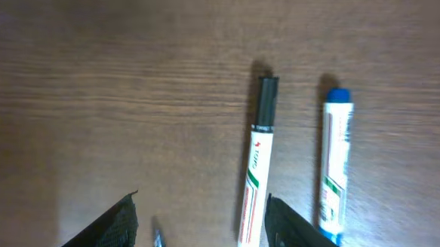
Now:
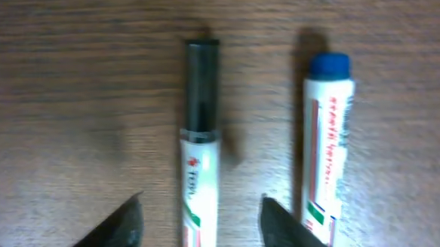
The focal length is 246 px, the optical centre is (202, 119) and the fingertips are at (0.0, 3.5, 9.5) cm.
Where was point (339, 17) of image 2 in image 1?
[344, 70]
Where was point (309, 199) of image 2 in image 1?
[326, 176]
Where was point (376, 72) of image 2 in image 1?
[366, 102]
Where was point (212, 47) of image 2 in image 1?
[275, 81]
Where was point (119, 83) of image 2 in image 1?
[216, 97]
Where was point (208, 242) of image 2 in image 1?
[261, 199]
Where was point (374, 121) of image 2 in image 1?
[367, 131]
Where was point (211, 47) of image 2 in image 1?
[275, 81]
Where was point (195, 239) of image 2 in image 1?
[253, 196]
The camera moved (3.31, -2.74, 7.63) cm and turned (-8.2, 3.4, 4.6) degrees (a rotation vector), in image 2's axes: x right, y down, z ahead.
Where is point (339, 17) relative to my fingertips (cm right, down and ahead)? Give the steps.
In image 1: (344, 70)
Lens distortion: small
With the camera's turn undone = (344, 70) rotated by (8.2, -3.4, -4.6) degrees = (325, 23)
Parallax in x = 325 - 339 = -14 px
Pixels from centre = 325 - 202 = 123 px
Depth = (focal length * move right - pixels from centre * move ahead) / parallax = (246 * 3.31 - 123 * 7.63) / (-14) = (814.26 - 938.49) / (-14) = -124.23 / (-14) = 8.9 cm
Right of the camera = (x - centre x) * depth / focal length = (339 - 202) * 8.9 / 246 = 5.0 cm
Down from the camera = (y - centre y) * depth / focal length = (17 - 119) * 8.9 / 246 = -3.7 cm
Offset = (right, down, depth) - fingertips = (5.0, -3.7, 8.9) - (0.0, 3.5, 9.5) = (5.0, -7.2, -0.6) cm
Is that point where the fingertips would close? no
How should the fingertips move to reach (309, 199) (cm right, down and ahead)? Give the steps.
In image 1: (326, 176)
Lens distortion: small
With the camera's turn undone = (326, 176) rotated by (8.2, -3.4, -4.6) degrees = (309, 130)
Parallax in y = 130 - 199 = -69 px
Pixels from centre = 130 - 119 = 11 px
Depth = (focal length * move down - pixels from centre * move ahead) / parallax = (246 * (-2.74) - 11 * 7.63) / (-69) = (-674.04 - 83.93) / (-69) = -757.97 / (-69) = 11.0 cm
Right of the camera = (x - centre x) * depth / focal length = (309 - 202) * 11.0 / 246 = 4.8 cm
Down from the camera = (y - centre y) * depth / focal length = (199 - 119) * 11.0 / 246 = 3.6 cm
Offset = (right, down, depth) - fingertips = (4.8, 3.6, 11.0) - (0.0, 3.5, 9.5) = (4.8, 0.1, 1.5) cm
Is that point where the fingertips would close? maybe
